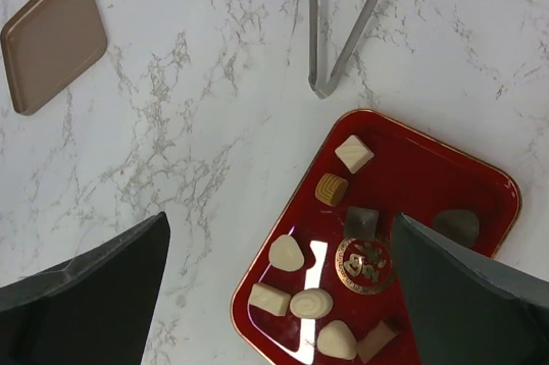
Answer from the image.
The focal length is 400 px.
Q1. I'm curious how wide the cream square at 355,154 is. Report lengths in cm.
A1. 2.4 cm

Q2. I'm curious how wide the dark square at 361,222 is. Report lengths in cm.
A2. 2.6 cm

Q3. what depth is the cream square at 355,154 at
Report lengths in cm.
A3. 35.7 cm

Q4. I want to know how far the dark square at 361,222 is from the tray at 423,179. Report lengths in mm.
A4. 66 mm

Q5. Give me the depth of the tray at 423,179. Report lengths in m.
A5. 0.345 m

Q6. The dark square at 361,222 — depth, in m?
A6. 0.339 m

